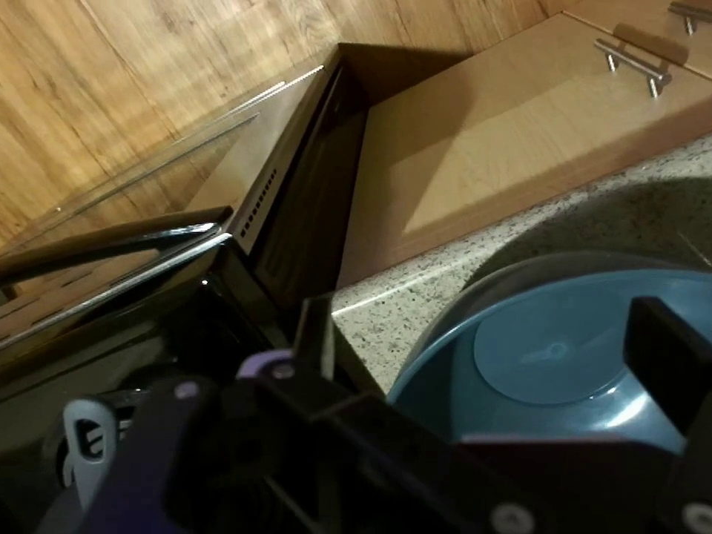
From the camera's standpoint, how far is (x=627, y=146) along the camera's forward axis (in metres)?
0.48

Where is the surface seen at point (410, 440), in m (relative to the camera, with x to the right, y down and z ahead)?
(0.009, 0.028, 0.086)

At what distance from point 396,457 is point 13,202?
1.57 m

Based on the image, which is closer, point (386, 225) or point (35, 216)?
point (386, 225)

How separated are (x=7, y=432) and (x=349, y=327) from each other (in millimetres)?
299

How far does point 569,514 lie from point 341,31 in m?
1.17

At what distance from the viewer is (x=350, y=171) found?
79.1cm

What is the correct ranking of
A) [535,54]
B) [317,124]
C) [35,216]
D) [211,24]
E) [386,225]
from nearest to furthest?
[386,225]
[317,124]
[535,54]
[211,24]
[35,216]

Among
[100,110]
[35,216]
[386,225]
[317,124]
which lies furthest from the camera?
[35,216]

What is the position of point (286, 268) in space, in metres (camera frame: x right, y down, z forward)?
(-0.059, 0.001, 0.467)

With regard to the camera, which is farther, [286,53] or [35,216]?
[35,216]

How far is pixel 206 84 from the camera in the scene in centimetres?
120.3

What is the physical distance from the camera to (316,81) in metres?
0.86

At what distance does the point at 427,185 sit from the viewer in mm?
632

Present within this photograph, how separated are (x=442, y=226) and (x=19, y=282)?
0.39 m

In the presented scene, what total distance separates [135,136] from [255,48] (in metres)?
0.36

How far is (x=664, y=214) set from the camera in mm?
380

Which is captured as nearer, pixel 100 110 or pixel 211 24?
pixel 211 24

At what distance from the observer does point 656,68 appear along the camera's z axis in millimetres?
531

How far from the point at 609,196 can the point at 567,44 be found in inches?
21.05

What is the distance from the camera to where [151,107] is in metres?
1.24

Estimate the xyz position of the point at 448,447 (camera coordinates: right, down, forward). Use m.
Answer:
(0.014, 0.028, 0.083)

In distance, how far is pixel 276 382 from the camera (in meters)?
0.11
